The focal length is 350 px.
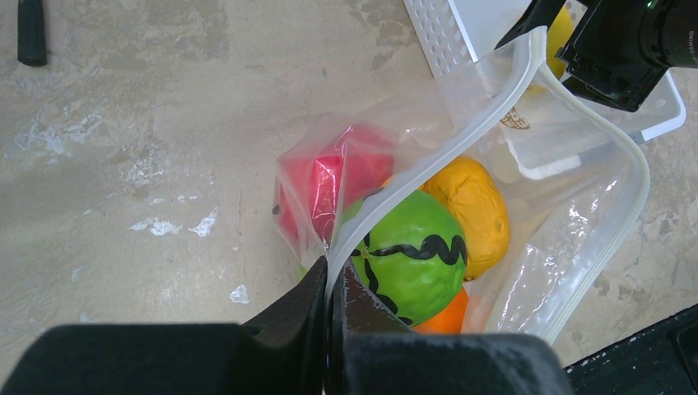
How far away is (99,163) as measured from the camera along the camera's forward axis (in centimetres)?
30.8

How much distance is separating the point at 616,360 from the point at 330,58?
44.9 cm

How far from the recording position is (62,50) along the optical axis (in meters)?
0.32

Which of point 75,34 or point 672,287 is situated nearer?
point 75,34

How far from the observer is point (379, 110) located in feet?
1.19

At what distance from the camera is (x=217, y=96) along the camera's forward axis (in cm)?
33.8

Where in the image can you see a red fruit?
(332,183)

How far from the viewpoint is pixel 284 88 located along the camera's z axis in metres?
0.35

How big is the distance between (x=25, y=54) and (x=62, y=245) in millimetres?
166

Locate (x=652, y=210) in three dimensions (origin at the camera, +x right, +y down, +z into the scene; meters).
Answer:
(0.363, 0.012, 0.426)

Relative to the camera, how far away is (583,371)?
372 millimetres

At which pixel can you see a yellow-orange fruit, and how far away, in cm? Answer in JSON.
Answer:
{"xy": [471, 202], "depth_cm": 22.4}

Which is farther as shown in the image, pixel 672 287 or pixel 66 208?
pixel 672 287

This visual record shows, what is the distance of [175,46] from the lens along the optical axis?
0.34 m

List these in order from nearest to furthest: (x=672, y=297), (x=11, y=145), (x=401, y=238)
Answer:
(x=401, y=238)
(x=11, y=145)
(x=672, y=297)

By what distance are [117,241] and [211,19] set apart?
9.02 inches

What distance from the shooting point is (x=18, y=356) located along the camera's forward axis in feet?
0.90

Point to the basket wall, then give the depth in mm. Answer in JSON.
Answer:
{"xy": [439, 34], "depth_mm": 342}

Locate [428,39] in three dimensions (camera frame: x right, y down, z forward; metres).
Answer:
(0.078, -0.171, 0.373)

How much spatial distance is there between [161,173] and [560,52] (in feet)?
1.18
